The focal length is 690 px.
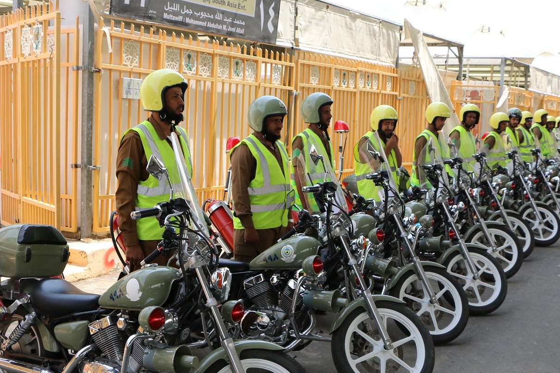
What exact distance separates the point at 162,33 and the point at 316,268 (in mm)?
4660

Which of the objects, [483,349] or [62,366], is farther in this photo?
[483,349]

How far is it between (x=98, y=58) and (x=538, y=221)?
650 centimetres

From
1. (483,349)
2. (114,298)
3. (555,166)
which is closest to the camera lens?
(114,298)

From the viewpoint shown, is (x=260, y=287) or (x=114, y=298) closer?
(x=114, y=298)

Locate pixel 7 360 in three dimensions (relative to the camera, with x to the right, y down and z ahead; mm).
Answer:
(-1533, 982, 3854)

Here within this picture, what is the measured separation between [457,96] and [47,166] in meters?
12.0

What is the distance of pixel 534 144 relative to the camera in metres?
12.0

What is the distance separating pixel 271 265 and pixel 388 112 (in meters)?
2.79

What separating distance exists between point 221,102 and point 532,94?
15.2 metres

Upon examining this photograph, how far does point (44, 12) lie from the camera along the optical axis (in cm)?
760

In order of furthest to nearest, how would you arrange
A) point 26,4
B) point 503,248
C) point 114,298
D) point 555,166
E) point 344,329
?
point 26,4, point 555,166, point 503,248, point 344,329, point 114,298

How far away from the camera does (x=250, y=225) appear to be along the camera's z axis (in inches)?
195

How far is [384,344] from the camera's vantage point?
4197 millimetres

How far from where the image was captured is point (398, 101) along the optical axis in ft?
45.5

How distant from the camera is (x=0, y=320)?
3761mm

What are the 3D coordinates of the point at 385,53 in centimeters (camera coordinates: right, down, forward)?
(201, -254, 1329)

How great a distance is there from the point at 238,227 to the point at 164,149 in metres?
1.07

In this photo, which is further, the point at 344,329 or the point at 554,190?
the point at 554,190

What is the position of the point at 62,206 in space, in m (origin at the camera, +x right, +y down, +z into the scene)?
(-2.42, 0.23, 7.70)

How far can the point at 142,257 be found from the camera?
4267 millimetres

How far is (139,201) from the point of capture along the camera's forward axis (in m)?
4.39

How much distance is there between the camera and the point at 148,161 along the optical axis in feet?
13.8
